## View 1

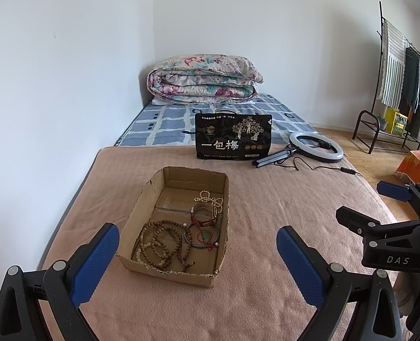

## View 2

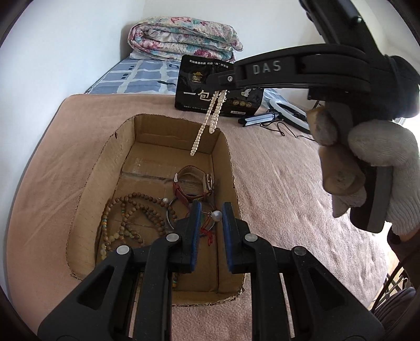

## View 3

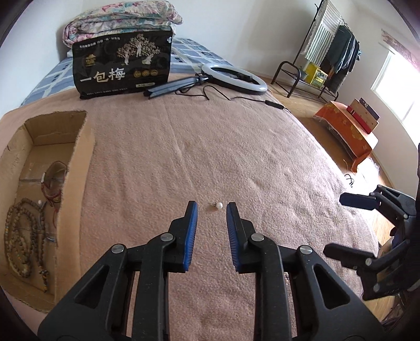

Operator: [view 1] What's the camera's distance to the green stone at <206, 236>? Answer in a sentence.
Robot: Its depth is about 0.364 m.
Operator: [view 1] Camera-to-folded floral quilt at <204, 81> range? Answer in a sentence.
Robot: It's 1.111 m away.
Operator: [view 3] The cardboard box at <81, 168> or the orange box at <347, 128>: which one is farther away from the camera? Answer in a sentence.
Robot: The orange box, it's more distant.
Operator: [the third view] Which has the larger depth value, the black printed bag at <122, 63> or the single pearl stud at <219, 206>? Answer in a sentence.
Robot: The black printed bag is further away.
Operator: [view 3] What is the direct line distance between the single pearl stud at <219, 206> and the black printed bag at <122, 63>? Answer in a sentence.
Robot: The distance is about 0.352 m.
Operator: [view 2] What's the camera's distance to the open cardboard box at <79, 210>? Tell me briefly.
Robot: Close to 0.123 m.
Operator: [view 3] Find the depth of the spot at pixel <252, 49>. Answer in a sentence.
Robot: The depth is 1.489 m.
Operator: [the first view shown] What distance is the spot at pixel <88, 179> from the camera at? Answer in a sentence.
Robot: I'd estimate 0.488 m.
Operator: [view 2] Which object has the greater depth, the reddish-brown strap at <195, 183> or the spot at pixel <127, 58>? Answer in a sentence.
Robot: It would be the spot at pixel <127, 58>.
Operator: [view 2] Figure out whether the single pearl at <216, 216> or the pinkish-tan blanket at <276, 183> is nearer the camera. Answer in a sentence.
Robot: The single pearl is in front.
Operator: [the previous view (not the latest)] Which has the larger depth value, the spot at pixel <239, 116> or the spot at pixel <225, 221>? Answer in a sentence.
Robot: I think the spot at pixel <239, 116>.
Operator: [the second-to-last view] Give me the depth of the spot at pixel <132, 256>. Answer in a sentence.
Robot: The camera is 0.064 m from the spot at pixel <132, 256>.
